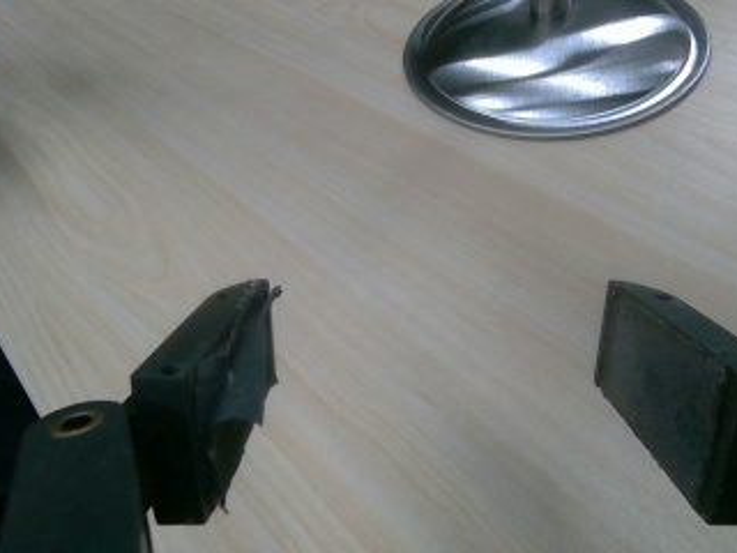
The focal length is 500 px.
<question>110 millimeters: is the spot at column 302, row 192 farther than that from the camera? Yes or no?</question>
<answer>Yes</answer>
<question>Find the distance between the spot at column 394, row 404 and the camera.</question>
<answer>161 millimeters, roughly.</answer>
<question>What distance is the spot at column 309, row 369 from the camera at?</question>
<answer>It's 174 millimeters away.</answer>
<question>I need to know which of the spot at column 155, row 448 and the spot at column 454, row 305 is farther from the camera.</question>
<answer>The spot at column 454, row 305, it's more distant.</answer>
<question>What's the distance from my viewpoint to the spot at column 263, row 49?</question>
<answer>It's 296 millimeters away.</answer>
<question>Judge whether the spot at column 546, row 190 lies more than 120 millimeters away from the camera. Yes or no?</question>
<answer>Yes</answer>
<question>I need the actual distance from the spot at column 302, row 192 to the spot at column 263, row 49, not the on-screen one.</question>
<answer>Looks like 125 millimeters.</answer>
